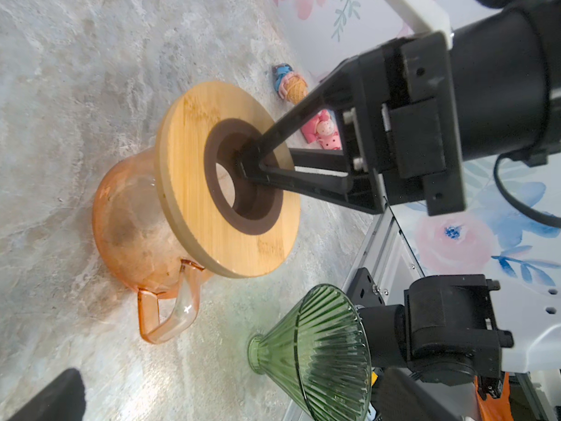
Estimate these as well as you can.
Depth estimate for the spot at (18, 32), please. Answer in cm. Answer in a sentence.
The camera sees the spot at (18, 32) at a depth of 18.8 cm.
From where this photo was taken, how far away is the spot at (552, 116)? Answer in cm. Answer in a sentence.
As far as I can tell, the spot at (552, 116) is 13.8 cm from the camera.
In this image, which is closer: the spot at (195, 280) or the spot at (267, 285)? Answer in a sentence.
Looking at the spot at (195, 280) and the spot at (267, 285), the camera sits closer to the spot at (195, 280).
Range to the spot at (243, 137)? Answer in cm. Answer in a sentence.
In this image, the depth of the spot at (243, 137) is roughly 17.4 cm.
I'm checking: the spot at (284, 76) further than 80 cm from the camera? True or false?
false
